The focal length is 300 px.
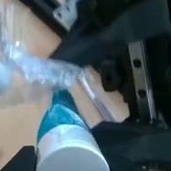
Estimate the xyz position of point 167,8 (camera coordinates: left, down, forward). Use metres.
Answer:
(-0.041, -0.039, 0.161)

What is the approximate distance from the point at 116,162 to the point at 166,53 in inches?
4.29

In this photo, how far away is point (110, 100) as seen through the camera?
0.487 meters

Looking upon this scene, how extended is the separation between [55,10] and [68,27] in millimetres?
43

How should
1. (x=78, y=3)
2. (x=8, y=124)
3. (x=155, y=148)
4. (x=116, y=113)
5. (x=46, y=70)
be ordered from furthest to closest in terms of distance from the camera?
(x=116, y=113) → (x=8, y=124) → (x=78, y=3) → (x=155, y=148) → (x=46, y=70)

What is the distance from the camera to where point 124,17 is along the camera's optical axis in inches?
6.17

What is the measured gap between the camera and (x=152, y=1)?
157mm

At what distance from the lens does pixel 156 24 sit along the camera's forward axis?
161mm

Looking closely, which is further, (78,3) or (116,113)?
(116,113)

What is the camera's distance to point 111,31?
154mm

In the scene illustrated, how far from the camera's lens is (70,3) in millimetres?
571

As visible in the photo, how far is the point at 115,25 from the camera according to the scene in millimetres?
155

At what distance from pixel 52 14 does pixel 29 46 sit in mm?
104

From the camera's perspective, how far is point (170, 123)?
199 mm

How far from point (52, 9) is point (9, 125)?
0.932 feet

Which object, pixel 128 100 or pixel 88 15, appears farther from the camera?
pixel 128 100

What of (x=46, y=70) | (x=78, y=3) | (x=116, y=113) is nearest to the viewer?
(x=46, y=70)

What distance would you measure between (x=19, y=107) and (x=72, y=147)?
9.73 inches

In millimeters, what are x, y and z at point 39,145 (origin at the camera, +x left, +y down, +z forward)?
(15, 20, 95)

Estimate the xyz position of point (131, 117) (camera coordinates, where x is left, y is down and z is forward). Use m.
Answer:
(-0.030, 0.022, 0.209)

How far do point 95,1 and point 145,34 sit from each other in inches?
1.56

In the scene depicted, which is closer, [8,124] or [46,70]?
[46,70]

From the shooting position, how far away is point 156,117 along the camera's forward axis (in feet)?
0.648
